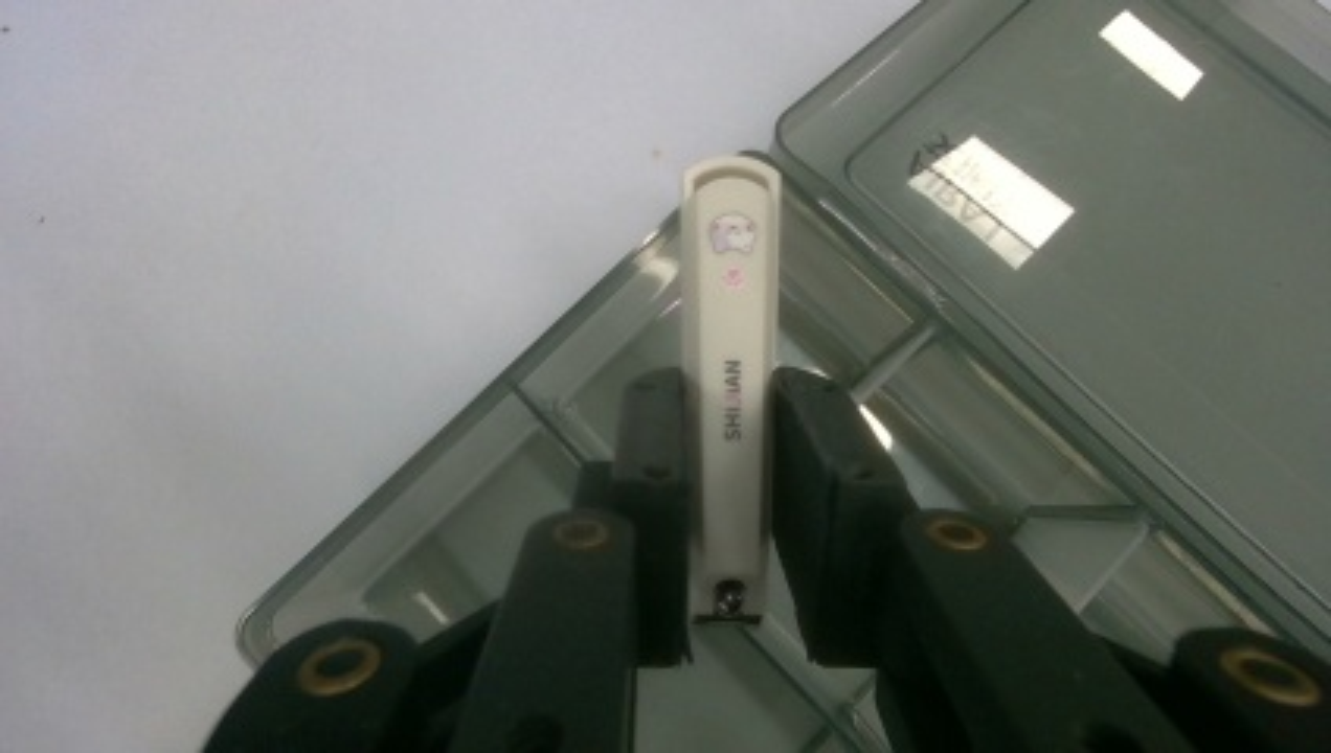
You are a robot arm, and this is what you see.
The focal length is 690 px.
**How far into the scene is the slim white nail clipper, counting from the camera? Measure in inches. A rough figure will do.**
3 in

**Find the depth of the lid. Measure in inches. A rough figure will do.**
7 in

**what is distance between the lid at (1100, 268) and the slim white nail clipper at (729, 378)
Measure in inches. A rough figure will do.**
5 in

